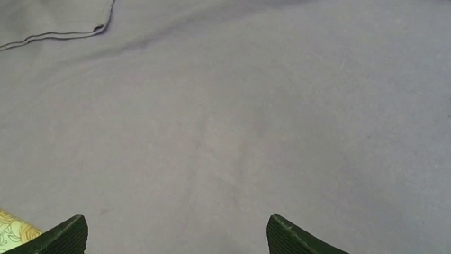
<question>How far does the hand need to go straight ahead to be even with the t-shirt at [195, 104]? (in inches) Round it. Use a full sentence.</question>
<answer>Counting only the direction the gripper points, the t-shirt at [195, 104] is ahead of the jaw tips by 7 inches.</answer>
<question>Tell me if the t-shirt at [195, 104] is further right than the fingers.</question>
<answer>Yes.</answer>
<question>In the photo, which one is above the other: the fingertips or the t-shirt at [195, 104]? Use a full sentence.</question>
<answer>The t-shirt at [195, 104] appears above the fingertips in the photo.</answer>
